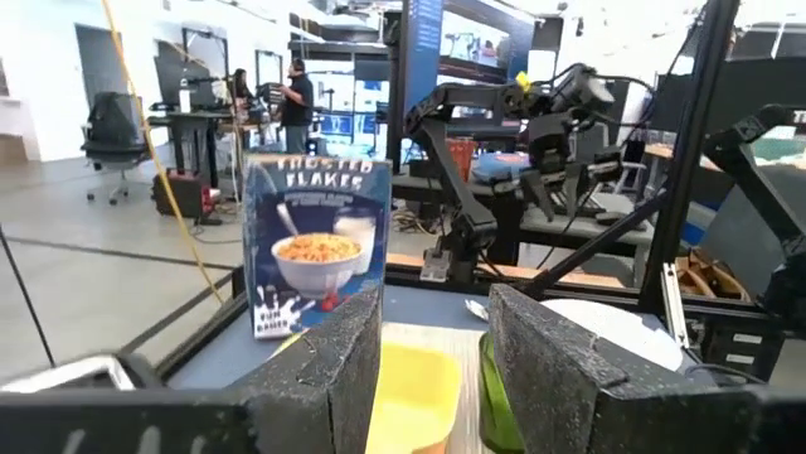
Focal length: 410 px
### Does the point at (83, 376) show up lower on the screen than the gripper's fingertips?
Yes.

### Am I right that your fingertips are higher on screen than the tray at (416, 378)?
Yes.

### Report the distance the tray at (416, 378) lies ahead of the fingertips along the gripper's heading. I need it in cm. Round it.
Approx. 29 centimeters.

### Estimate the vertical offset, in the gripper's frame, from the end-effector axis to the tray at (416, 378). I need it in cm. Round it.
Down by 27 centimeters.

